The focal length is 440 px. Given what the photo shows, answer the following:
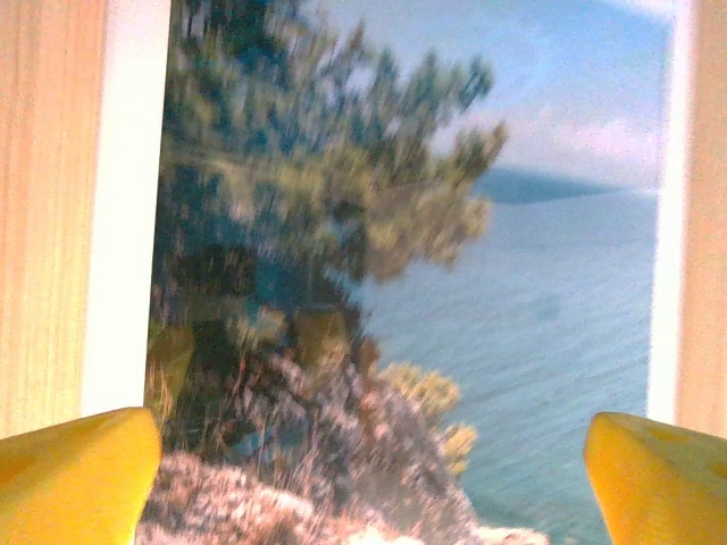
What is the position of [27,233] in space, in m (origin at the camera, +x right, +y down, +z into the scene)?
(-0.117, -0.013, 0.152)

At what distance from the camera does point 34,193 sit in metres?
0.154

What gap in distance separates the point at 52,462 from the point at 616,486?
0.320ft

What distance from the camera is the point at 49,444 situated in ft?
0.238

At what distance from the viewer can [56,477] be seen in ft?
0.215

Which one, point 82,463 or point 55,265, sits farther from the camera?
point 55,265

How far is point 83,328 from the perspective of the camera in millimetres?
179

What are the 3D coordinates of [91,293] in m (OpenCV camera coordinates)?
(-0.112, 0.009, 0.181)

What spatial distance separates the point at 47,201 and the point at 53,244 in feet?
0.052

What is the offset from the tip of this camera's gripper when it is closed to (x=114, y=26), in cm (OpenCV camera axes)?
(-10.5, -13.6, 8.9)

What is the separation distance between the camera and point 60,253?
166mm

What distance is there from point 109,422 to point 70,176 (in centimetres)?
12.7

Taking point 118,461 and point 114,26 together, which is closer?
point 118,461

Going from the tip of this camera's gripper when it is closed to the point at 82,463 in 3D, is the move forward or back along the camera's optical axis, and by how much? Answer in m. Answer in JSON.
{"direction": "back", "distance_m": 0.022}

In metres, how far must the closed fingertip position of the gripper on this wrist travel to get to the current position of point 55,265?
0.142

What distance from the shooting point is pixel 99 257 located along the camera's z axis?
182 mm

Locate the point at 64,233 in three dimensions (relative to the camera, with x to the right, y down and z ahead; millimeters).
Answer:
(-114, -15, 167)

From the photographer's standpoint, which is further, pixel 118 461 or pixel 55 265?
pixel 55 265

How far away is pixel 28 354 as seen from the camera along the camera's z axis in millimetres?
155

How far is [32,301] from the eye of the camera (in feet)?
0.510

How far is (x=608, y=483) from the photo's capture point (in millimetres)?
85

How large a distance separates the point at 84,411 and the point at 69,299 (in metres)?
0.048

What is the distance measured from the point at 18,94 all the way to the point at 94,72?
0.038 m
